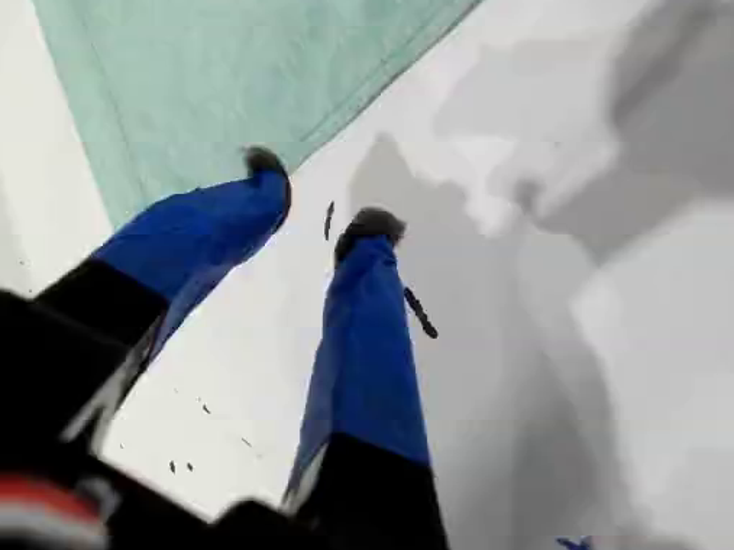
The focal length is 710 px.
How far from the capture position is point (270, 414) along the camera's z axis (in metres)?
0.23

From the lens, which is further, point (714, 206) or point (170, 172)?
point (170, 172)

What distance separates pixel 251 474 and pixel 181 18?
15.7cm

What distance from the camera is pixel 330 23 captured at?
210mm

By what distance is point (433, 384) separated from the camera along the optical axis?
0.681ft

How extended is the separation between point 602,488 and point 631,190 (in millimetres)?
77

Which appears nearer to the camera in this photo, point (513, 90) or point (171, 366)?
point (513, 90)

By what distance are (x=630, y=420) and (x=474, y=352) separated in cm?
4.3

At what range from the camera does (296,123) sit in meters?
0.22

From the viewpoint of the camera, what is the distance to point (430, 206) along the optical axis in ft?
0.66

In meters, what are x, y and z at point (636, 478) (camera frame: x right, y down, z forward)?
(0.068, 0.051, 0.183)

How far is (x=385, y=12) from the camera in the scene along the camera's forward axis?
0.20m

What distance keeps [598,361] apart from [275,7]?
140 millimetres

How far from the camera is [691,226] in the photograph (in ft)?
0.55

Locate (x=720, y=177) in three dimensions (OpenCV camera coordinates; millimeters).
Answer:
(79, -22, 164)

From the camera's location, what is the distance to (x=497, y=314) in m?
0.20
